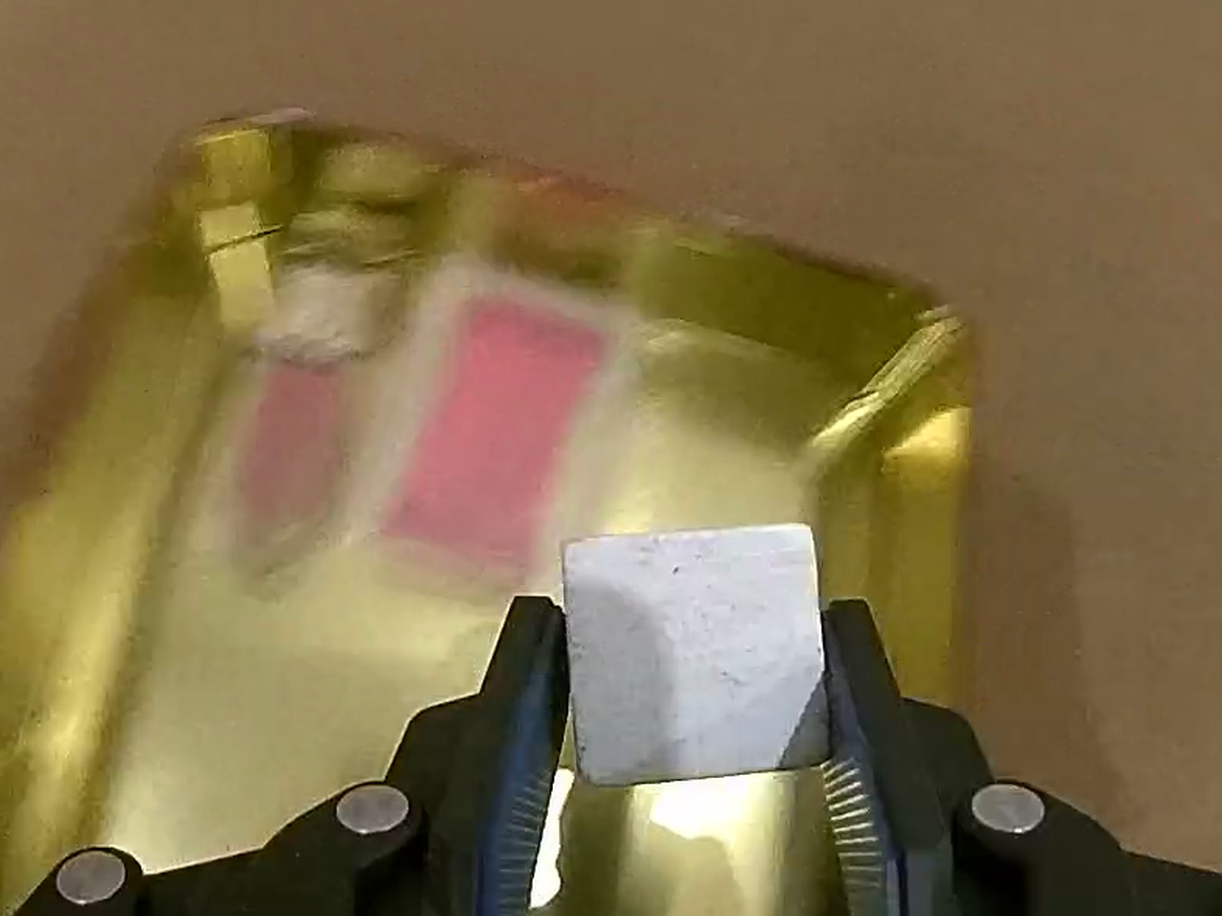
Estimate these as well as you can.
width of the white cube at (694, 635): 1 inch
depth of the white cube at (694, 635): 4 inches
